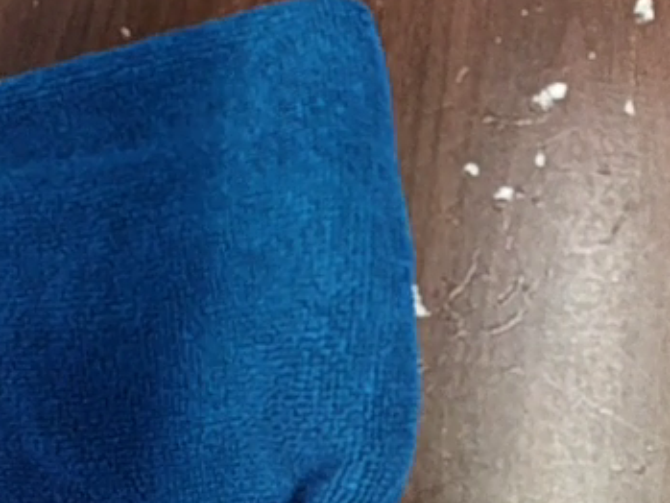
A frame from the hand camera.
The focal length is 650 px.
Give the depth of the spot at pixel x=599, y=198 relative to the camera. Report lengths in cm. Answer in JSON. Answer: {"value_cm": 11}
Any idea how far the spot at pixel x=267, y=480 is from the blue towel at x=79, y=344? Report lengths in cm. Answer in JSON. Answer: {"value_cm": 4}
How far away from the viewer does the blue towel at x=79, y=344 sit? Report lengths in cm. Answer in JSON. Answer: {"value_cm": 11}
